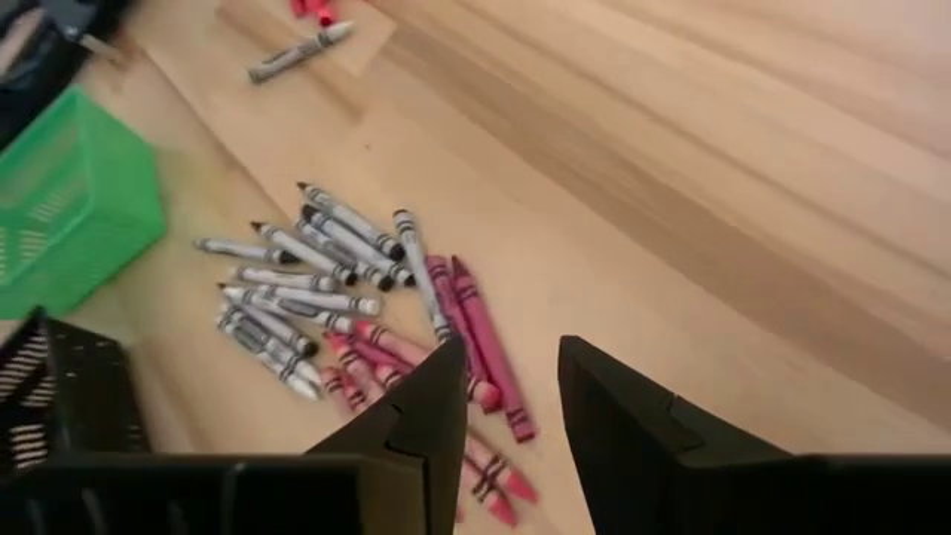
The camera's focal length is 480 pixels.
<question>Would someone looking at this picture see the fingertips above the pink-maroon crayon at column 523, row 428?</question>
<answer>Yes.</answer>
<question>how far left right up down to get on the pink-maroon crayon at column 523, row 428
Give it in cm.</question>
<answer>Shift 1 cm to the right and 8 cm down.</answer>
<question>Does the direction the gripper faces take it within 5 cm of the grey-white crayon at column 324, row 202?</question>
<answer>No</answer>
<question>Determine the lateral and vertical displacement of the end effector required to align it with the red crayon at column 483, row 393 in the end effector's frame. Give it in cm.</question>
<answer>You'd go 1 cm to the left and 7 cm down.</answer>
